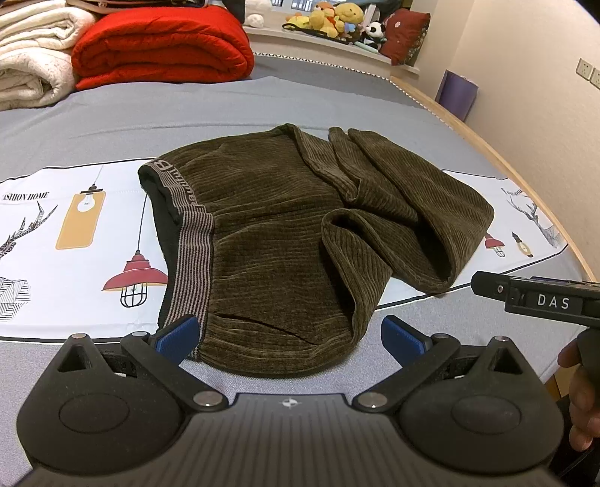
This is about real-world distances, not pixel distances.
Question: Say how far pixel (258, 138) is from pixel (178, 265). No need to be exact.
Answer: 346 mm

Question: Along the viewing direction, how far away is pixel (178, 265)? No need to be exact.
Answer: 266 mm

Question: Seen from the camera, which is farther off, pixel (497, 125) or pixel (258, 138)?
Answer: pixel (497, 125)

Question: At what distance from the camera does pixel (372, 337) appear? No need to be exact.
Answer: 286 mm

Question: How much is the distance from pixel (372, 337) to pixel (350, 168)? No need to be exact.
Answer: 274 mm

